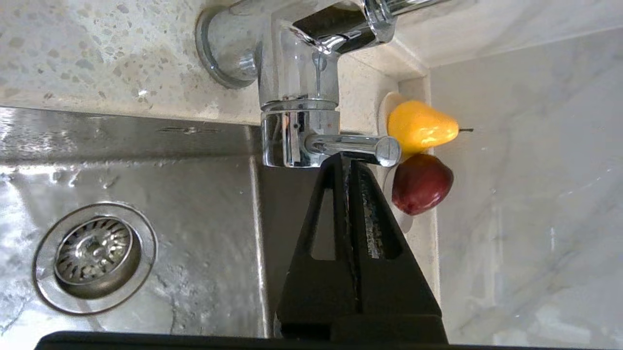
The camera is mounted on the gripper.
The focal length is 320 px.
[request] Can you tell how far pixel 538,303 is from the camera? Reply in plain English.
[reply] Along the camera's viewing axis, pixel 538,303 is 43.9 cm out.
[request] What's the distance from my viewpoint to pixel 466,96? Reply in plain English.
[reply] Pixel 466,96 lies at roughly 47.5 cm from the camera.
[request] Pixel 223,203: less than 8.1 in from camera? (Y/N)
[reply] N
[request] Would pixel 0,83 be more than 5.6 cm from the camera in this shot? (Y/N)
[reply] Y
